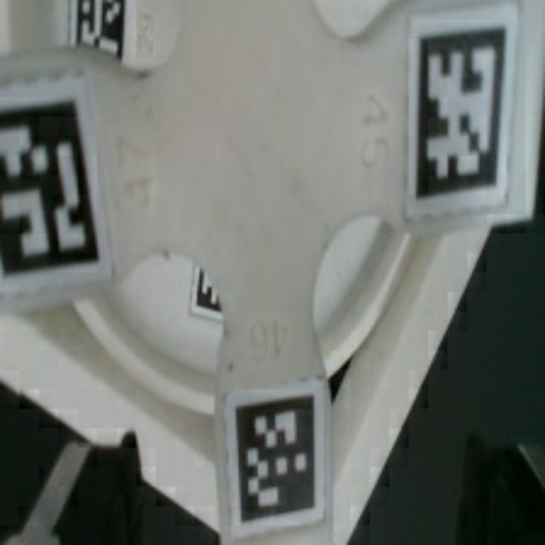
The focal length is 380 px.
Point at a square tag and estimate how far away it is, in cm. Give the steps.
Pixel: (461, 64)
Endpoints: (408, 109), (511, 111)
Apparent span = √((511 − 408)² + (111 − 109)²) = 103 px
Actual span ≈ 2.4 cm
Distance from the camera = focal length × actual span ÷ apparent span = 380 × 2.4 ÷ 103 = 8.9 cm
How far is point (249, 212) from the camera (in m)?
0.082
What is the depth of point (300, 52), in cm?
7.7
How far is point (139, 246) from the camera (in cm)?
8.0
